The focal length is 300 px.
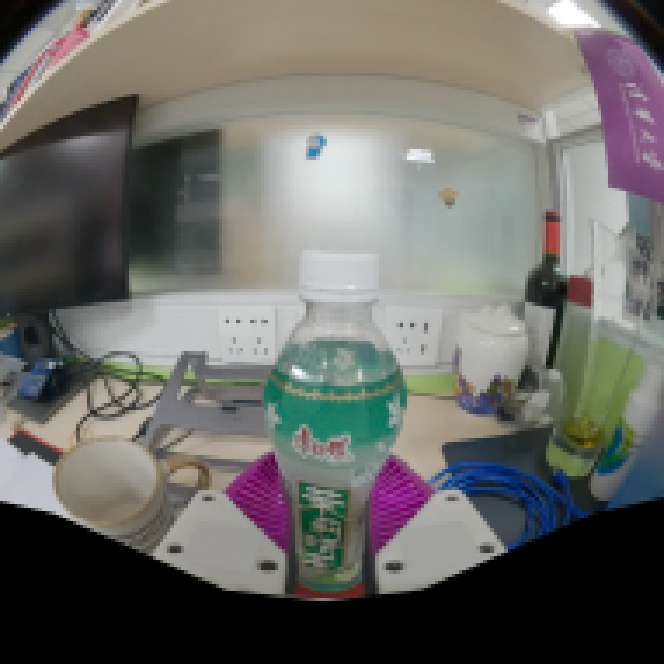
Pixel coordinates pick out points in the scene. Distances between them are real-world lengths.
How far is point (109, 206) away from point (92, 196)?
1.52 inches

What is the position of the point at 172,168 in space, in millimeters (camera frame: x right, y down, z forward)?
(-246, -252, 372)

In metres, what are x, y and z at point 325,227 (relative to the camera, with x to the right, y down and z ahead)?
(-0.009, -0.145, 0.406)

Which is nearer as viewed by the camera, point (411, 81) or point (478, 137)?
point (411, 81)

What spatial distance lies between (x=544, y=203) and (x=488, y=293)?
190 millimetres

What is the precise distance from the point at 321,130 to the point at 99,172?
0.329 m

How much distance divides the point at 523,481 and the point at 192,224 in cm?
53.6

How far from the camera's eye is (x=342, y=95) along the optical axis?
32.5 cm

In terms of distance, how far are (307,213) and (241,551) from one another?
40.3cm

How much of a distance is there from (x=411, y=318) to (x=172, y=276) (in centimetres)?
36.9

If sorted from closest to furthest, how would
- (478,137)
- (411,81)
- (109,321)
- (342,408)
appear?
(342,408) < (411,81) < (478,137) < (109,321)

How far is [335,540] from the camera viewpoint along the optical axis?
0.365 feet

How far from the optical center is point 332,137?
0.362 meters

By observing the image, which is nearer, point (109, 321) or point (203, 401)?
point (203, 401)

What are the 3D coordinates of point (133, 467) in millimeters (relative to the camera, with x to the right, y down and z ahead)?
(-150, 105, 178)

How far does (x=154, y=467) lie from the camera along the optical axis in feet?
0.537

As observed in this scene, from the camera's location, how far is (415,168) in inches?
14.74

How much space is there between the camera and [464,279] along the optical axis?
16.78 inches

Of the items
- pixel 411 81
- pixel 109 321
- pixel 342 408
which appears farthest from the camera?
pixel 109 321

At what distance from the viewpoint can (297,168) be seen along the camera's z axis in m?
0.378

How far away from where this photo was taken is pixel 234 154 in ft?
1.212

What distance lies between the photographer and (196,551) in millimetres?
63

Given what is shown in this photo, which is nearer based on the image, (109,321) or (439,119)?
(439,119)
